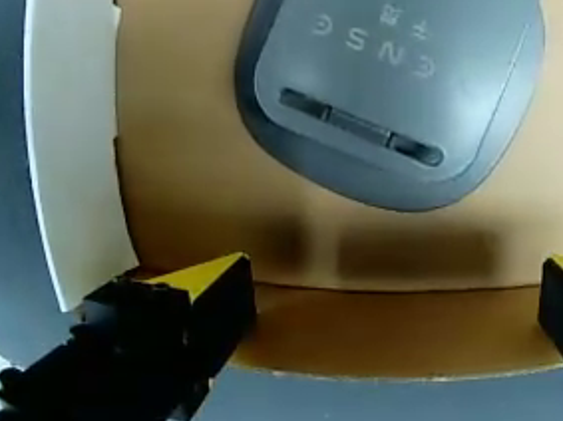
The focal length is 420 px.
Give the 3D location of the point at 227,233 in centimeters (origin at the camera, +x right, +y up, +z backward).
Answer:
(-1.7, -0.7, -13.1)

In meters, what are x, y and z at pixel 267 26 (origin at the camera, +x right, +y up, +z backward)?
(-0.005, 0.047, -0.103)

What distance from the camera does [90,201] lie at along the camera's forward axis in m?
0.123

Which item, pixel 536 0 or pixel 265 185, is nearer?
pixel 536 0

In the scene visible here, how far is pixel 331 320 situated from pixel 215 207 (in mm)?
47

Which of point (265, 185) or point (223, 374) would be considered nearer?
point (265, 185)

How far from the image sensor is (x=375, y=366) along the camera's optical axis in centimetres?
9.7

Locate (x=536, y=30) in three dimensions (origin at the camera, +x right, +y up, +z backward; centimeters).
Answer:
(6.2, 4.4, -8.3)

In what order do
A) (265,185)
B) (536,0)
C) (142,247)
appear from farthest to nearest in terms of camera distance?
(142,247) > (265,185) > (536,0)

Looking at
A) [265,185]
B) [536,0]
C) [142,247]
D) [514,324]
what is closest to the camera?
[536,0]

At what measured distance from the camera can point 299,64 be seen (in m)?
0.084

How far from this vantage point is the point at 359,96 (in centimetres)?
8.3

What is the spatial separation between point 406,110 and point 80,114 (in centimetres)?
9.3

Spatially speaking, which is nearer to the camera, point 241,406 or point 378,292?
point 378,292

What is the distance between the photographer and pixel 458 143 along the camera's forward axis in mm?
82

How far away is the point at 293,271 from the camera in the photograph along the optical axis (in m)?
0.130

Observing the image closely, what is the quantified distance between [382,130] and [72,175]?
0.090m

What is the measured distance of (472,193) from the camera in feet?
0.353

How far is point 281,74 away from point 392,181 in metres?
0.040

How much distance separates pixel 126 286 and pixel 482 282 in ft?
0.319

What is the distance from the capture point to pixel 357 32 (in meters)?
0.080

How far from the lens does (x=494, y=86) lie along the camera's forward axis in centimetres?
7.6

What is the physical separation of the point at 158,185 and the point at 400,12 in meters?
0.092
